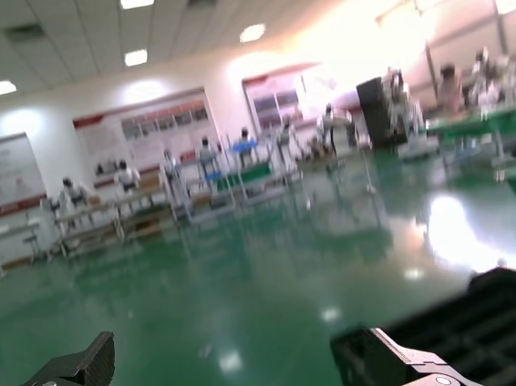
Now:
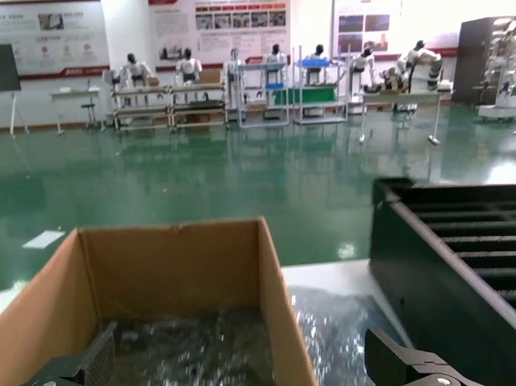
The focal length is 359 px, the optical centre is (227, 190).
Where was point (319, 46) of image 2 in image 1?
[244, 129]
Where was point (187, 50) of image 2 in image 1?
[121, 162]
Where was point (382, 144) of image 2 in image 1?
[327, 203]
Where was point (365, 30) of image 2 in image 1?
[279, 107]
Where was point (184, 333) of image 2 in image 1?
out of view
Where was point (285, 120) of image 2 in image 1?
[232, 204]
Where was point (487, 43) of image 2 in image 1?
[382, 98]
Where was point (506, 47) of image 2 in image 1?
[398, 99]
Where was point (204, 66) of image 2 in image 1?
[141, 172]
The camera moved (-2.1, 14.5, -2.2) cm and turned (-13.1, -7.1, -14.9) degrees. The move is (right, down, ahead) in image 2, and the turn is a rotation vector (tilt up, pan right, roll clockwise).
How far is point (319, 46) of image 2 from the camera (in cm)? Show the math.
Same point in image 1: (244, 129)
Lens distortion: small
Without the rotation = (244, 129) rotated by (13.1, 7.1, 14.9) degrees = (319, 52)
Disparity in y = 52 - 46 = 6 px, too small to triangulate
Depth ≈ 646.4 cm
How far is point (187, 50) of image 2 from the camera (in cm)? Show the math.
Same point in image 1: (121, 162)
Lens distortion: small
Without the rotation = (121, 162) rotated by (13.1, 7.1, 14.9) degrees = (185, 57)
Disparity in y = 57 - 50 = 7 px, too small to triangulate
Depth ≈ 646.9 cm
